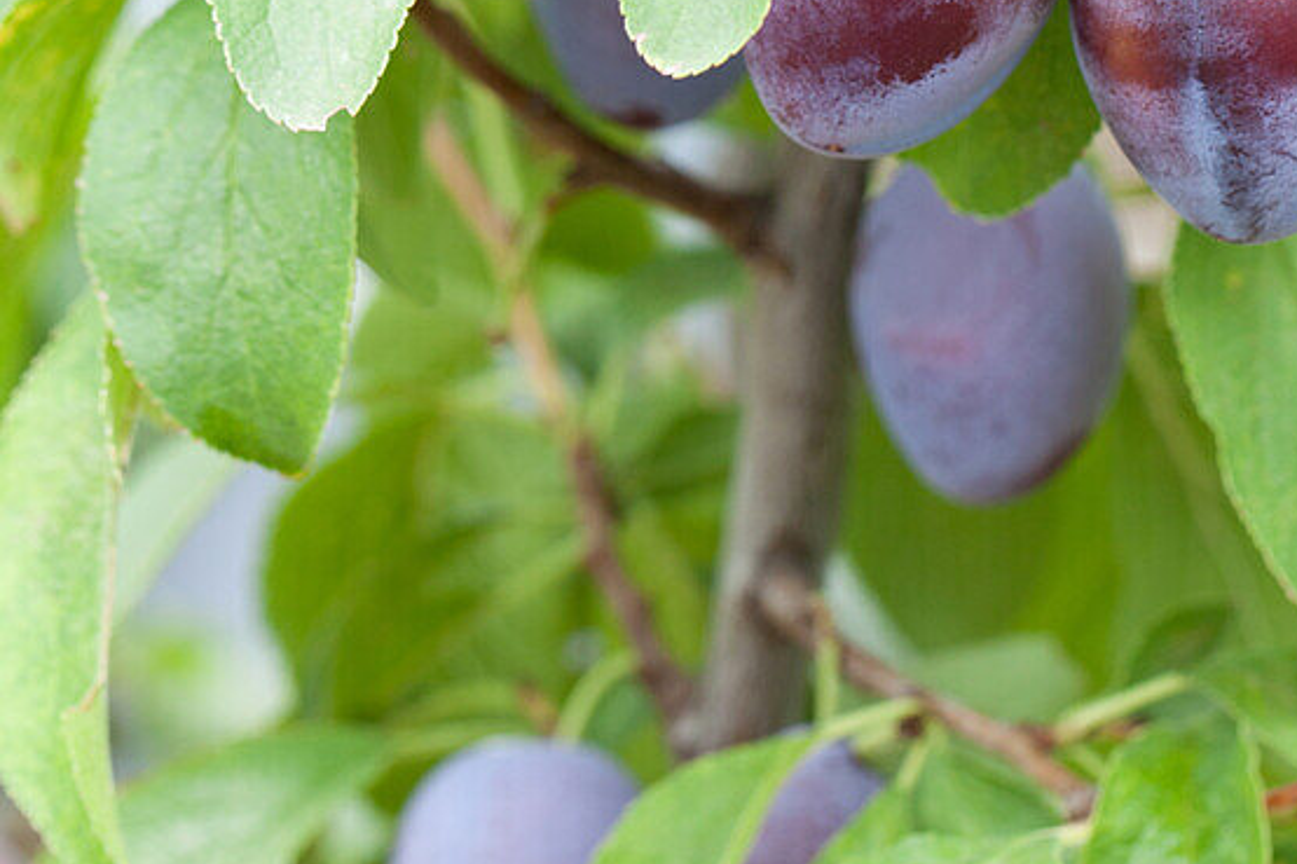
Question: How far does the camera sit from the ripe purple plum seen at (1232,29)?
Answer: ~36.9cm

